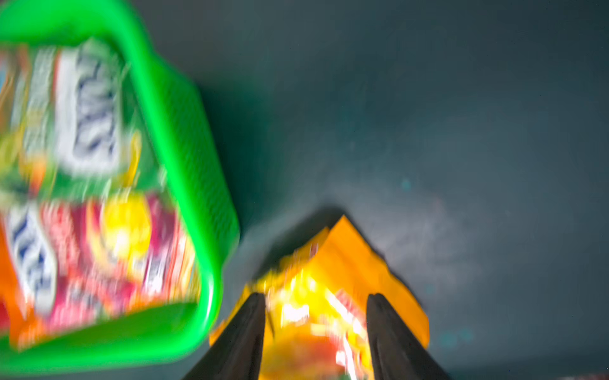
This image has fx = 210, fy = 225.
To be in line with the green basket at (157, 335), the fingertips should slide 13 centimetres left.
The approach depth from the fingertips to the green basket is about 5 centimetres.
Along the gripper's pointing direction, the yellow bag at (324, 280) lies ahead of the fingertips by 6 centimetres.
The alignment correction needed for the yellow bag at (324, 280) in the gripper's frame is 1 centimetre right and 5 centimetres down.
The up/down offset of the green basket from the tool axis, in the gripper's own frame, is 10 centimetres down.
